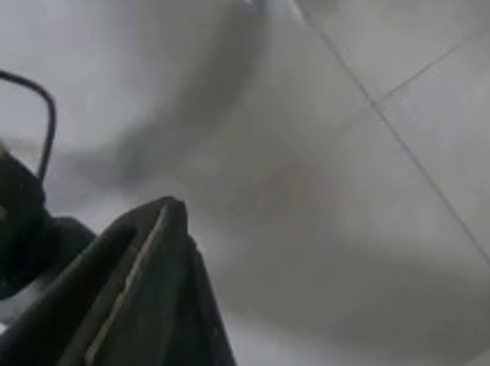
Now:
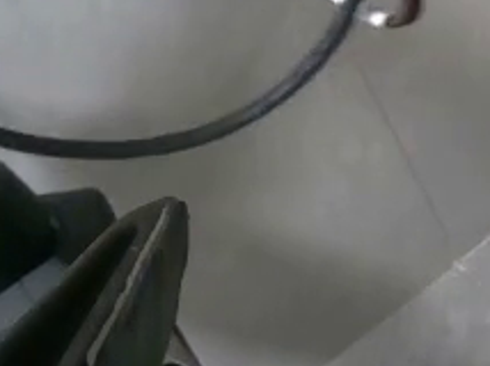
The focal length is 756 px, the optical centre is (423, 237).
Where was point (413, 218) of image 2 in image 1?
[479, 272]
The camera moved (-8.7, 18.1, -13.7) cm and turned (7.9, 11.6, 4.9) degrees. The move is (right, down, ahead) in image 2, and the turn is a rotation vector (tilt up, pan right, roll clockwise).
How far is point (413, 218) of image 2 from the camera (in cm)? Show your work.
Match in image 1: (479, 272)
Lens distortion: small
Without the rotation = (479, 272) rotated by (-7.9, -11.6, -4.9) degrees = (332, 380)
Disparity in y = 380 - 218 = 162 px
Pixels from centre = 380 - 237 = 143 px
Depth = (focal length · move down - pixels from centre · move ahead) / disparity = (756 · 18.1 - 143 · (-13.7)) / 162 = (13683.6 - (-1959.1)) / 162 = 15642.7 / 162 = 96.6 cm
